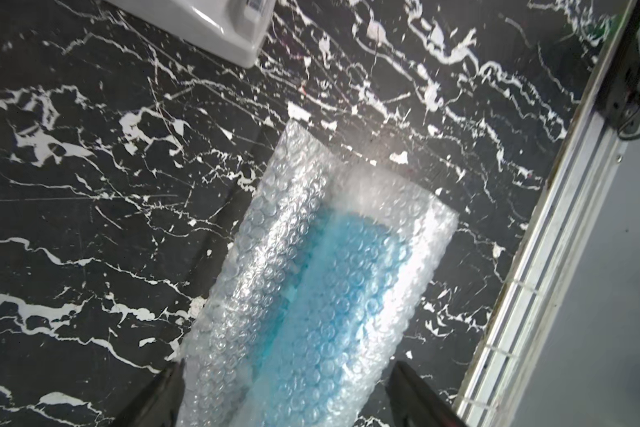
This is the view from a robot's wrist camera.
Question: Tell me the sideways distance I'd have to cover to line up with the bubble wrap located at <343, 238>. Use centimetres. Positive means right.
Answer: 4.0

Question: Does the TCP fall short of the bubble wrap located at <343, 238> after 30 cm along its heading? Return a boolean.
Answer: False

